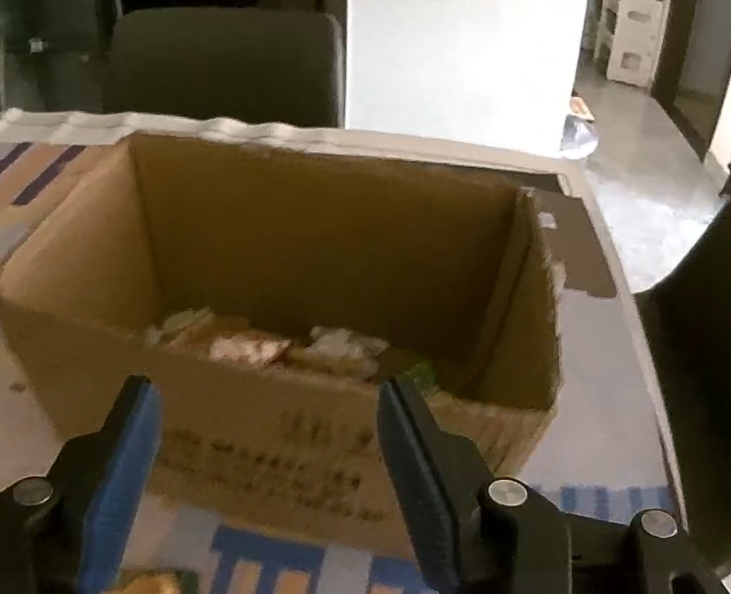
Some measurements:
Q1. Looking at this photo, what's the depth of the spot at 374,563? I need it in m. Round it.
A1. The spot at 374,563 sits about 0.28 m away.

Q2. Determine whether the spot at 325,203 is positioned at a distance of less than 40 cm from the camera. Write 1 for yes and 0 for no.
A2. 1

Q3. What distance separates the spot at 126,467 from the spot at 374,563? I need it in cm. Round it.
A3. 22 cm

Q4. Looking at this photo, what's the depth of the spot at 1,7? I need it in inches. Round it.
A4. Approximately 55 in.

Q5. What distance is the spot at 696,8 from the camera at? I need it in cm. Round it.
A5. Approximately 256 cm.

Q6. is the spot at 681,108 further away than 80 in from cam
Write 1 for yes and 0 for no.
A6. 1

